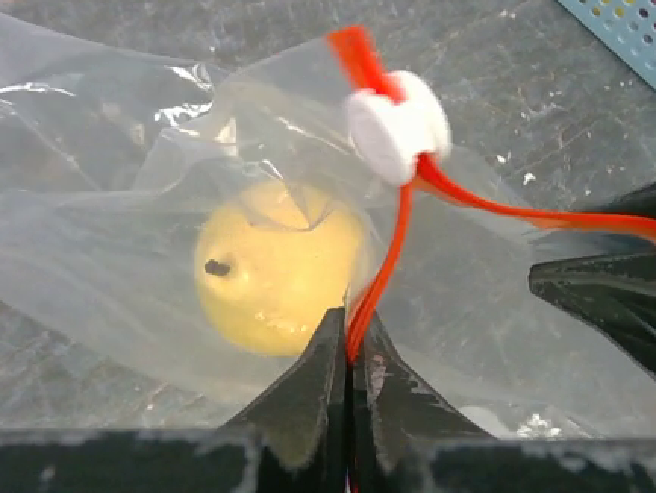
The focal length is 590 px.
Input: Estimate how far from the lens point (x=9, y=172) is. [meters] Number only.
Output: 0.427
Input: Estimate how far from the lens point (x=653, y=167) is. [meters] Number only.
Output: 0.441
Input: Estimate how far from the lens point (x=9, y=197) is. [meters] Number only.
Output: 0.422
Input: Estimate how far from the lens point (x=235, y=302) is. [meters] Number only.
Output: 0.382
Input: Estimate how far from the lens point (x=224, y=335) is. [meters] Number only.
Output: 0.396
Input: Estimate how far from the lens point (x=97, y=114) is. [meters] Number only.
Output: 0.438
